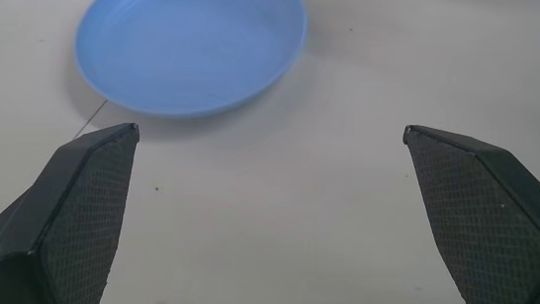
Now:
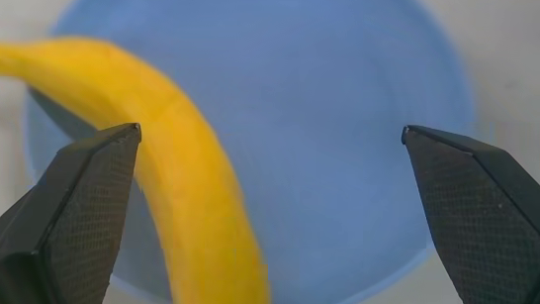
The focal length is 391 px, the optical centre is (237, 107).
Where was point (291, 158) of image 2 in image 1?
[213, 62]
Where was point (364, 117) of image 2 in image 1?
[258, 41]
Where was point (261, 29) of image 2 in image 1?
[207, 1]
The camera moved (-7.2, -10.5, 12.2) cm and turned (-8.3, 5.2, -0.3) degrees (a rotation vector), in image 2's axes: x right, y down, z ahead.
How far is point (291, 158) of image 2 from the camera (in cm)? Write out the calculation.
Match in image 1: (213, 62)
Lens distortion: small
With the camera's turn undone = (213, 62) rotated by (8.3, -5.2, 0.3) degrees = (176, 2)
Disparity in y = 2 - 158 = -156 px
Pixels from centre = 2 - 107 = -105 px
Depth = (focal length * move down - pixels from centre * move ahead) / disparity = (391 * (-10.5) - (-105) * 12.2) / (-156) = (-4105.5 - (-1281)) / (-156) = -2824.5 / (-156) = 18.1 cm
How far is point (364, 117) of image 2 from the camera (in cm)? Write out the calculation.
Match in image 1: (258, 41)
Lens distortion: small
With the camera's turn undone = (258, 41) rotated by (8.3, -5.2, 0.3) degrees = (223, -19)
Disparity in x = 223 - 364 = -141 px
Pixels from centre = 223 - 237 = -14 px
Depth = (focal length * move right - pixels from centre * move ahead) / disparity = (391 * (-7.2) - (-14) * 12.2) / (-141) = (-2815.2 - (-170.8)) / (-141) = -2644.4 / (-141) = 18.8 cm
